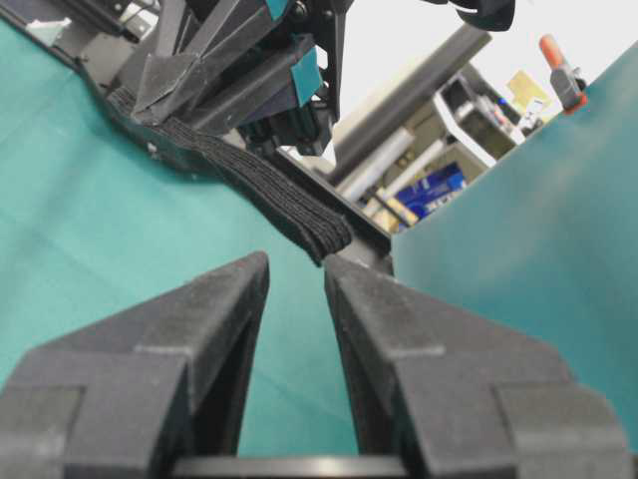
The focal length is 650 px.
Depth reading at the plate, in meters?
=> not in this picture
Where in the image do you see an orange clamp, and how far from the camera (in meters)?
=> (560,60), 0.85 m
